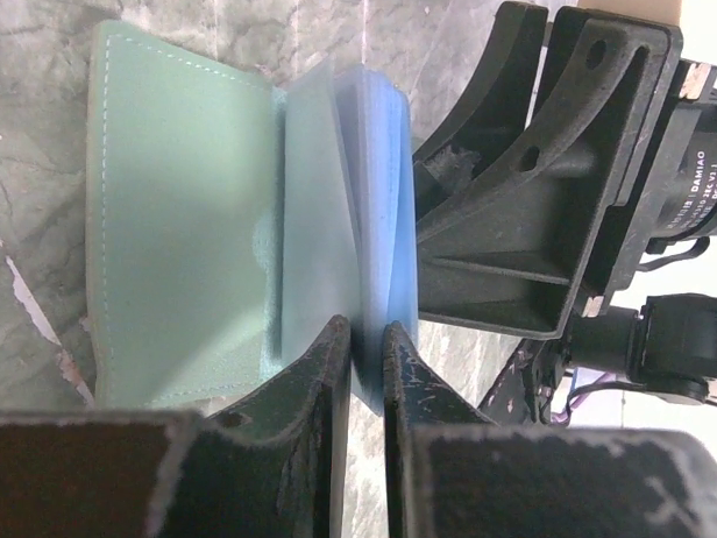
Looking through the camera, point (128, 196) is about 14.1cm away.
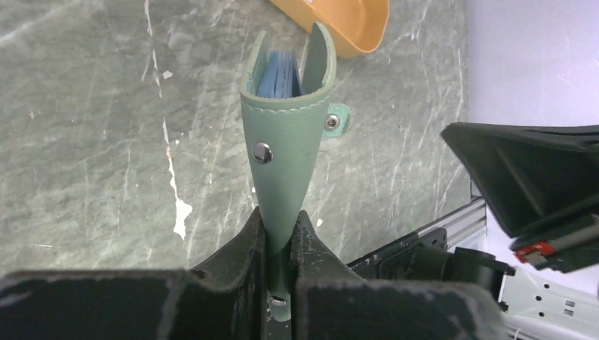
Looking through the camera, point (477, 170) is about 21.2cm away.
